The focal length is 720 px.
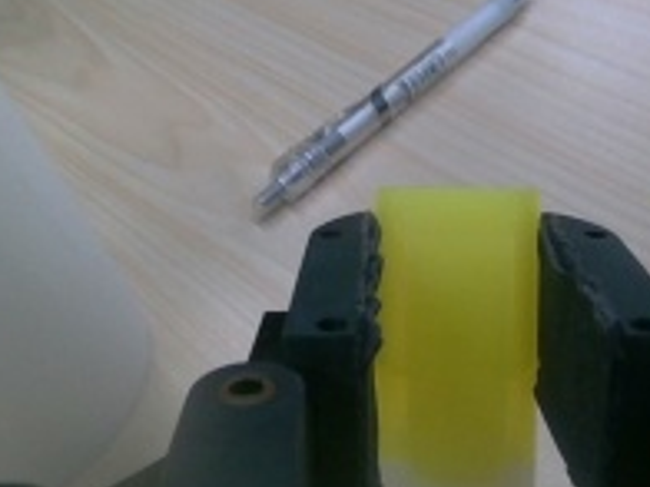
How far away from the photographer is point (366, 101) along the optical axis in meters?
0.25

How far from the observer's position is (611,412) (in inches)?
2.81

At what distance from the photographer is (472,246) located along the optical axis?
94 mm

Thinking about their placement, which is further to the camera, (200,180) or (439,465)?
(200,180)

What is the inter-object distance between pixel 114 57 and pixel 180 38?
0.03 meters

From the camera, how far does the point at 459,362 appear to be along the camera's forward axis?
0.09 meters

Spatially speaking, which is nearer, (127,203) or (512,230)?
(512,230)

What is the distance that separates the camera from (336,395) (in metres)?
0.07

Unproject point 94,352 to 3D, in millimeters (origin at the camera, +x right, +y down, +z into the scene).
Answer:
(-56, 27, 182)

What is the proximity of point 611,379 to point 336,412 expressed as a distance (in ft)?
0.09

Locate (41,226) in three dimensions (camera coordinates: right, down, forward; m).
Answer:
(-0.060, -0.004, 0.161)

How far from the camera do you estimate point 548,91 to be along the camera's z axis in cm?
24.8

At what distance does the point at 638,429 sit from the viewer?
0.07 m

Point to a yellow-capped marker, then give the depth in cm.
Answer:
[455,382], 9.2 cm

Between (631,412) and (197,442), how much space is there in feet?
0.14

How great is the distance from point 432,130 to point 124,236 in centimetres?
10.9

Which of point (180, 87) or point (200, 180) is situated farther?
point (180, 87)

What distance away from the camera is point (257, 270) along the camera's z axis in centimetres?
22.2
